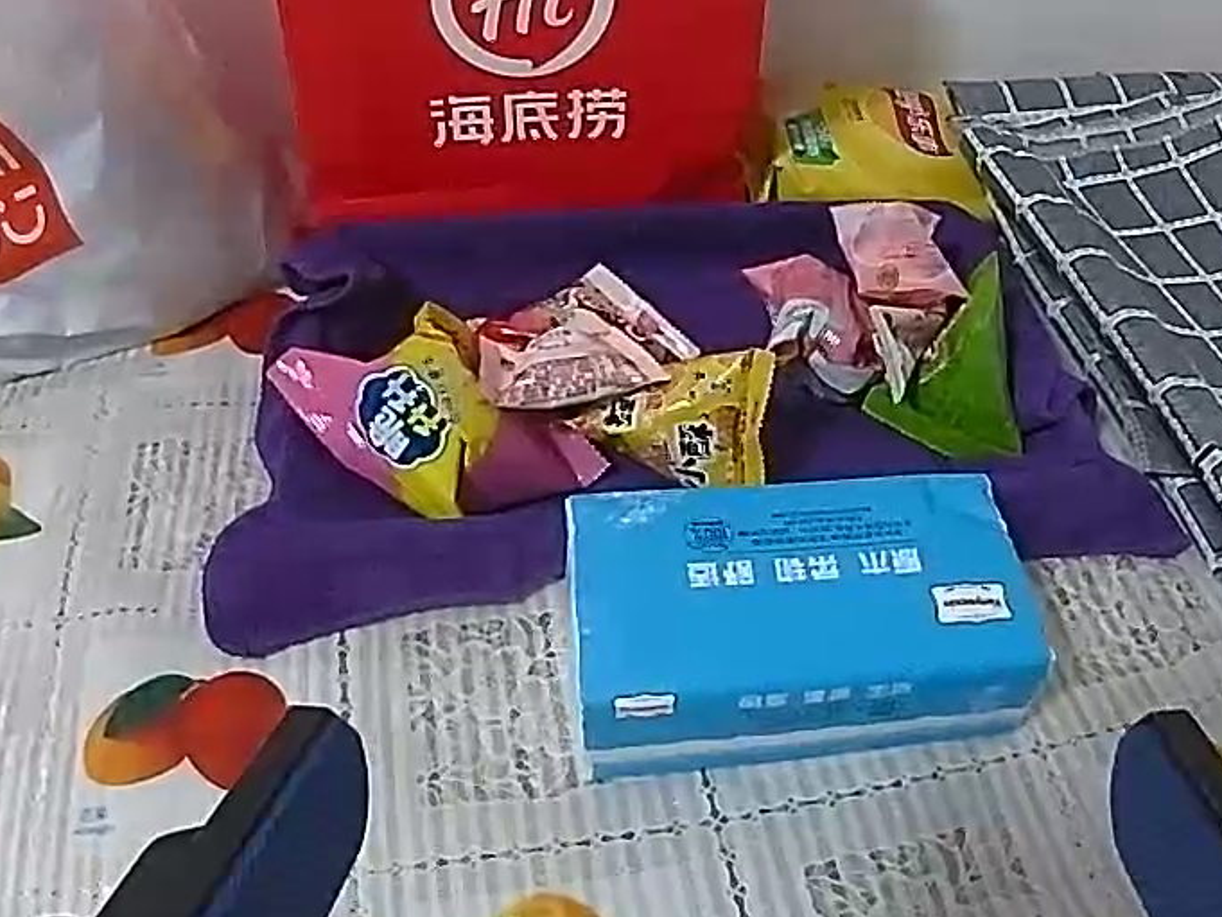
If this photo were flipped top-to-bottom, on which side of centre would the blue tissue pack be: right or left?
right
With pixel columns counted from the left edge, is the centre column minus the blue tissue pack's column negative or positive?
negative
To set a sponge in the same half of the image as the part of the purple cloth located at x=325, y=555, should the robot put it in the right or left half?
left
